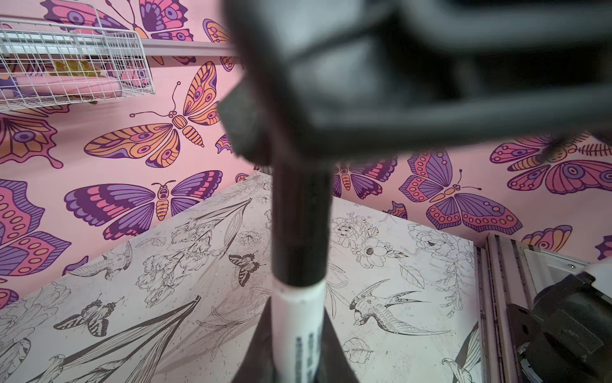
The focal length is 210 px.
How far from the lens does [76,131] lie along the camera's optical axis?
425 millimetres

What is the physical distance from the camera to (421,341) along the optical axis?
33.2 centimetres

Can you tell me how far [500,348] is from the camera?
324 millimetres

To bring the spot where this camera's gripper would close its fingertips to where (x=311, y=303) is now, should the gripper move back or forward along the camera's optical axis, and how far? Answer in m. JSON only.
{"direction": "back", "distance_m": 0.036}

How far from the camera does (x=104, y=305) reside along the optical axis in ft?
1.268

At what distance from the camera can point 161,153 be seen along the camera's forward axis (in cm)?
56.5

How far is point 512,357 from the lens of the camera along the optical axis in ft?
1.021

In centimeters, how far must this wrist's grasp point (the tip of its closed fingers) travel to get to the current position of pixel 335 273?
37.8

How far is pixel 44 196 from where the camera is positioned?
409 millimetres

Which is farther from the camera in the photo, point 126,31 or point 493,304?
point 126,31

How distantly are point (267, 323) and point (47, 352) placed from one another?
477mm

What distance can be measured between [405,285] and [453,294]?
0.275ft

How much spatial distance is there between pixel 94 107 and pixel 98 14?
0.162m

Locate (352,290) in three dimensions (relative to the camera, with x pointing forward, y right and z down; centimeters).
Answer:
(40.9, 11.1, 18.3)

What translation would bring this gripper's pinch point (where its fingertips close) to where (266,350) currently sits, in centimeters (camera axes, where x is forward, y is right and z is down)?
(-2.6, -0.8, -0.2)

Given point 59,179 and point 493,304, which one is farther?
point 59,179

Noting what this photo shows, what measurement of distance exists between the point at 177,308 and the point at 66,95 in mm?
343

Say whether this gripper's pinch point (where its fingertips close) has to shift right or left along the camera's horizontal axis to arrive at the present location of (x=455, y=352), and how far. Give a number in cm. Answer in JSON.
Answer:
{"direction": "right", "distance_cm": 24.1}

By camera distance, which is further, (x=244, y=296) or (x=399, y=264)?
(x=399, y=264)

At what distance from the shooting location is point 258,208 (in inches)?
25.23

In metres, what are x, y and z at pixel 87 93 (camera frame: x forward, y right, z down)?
(0.302, -0.290, -0.122)

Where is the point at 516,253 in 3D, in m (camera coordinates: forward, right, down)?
(0.474, 0.490, 0.137)

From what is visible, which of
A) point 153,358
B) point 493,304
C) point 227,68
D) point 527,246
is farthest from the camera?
point 227,68

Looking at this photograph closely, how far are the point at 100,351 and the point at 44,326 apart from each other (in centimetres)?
12.7

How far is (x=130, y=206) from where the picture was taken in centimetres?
53.3

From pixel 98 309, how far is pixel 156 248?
5.74 inches

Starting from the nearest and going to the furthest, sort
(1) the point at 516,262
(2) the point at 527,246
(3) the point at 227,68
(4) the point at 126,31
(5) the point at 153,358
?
(5) the point at 153,358 → (4) the point at 126,31 → (1) the point at 516,262 → (2) the point at 527,246 → (3) the point at 227,68
